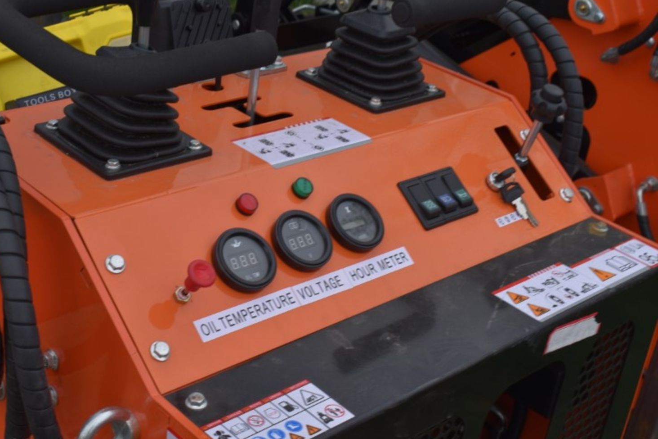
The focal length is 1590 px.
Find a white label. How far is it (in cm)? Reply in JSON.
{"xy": [301, 294], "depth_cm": 155.7}
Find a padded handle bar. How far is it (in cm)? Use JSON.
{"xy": [110, 69], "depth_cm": 146.7}
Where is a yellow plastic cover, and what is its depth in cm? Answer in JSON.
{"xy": [10, 67], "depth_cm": 196.1}
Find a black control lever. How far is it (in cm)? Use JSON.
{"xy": [145, 2], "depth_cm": 154.1}
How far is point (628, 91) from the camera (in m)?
2.145
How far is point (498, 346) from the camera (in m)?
1.547
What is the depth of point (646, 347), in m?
1.760
